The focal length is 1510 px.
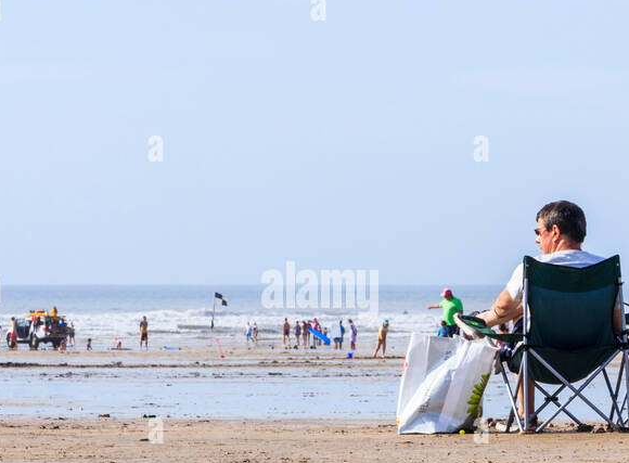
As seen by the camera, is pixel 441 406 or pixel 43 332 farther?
pixel 43 332

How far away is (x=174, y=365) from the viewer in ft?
131

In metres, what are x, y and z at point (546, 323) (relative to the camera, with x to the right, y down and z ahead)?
(2.34, 0.93, 15.26)

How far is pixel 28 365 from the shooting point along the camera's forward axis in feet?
129

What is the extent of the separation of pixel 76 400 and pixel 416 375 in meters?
9.39

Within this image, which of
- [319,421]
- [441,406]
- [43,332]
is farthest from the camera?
[43,332]

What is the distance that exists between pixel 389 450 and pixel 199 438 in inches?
102

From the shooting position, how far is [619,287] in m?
15.6

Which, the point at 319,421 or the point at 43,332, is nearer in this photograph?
the point at 319,421

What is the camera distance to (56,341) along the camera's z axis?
2055 inches

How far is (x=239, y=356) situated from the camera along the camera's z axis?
46.7 meters

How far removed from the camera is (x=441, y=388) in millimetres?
15629

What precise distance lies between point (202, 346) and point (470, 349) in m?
40.1

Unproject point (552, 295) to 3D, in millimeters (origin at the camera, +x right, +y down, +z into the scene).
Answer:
(2392, 643, 15196)

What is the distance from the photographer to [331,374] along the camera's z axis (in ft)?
112

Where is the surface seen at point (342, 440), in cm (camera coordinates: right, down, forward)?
(28, 210, 1513)

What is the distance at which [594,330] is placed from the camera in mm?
15294

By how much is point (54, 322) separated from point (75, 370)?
16.3 metres

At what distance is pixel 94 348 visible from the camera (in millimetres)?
54460

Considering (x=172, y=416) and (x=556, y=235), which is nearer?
(x=556, y=235)

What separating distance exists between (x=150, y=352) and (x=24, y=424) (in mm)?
31571

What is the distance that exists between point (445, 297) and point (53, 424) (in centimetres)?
501

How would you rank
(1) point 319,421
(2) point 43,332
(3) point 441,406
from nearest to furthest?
(3) point 441,406, (1) point 319,421, (2) point 43,332
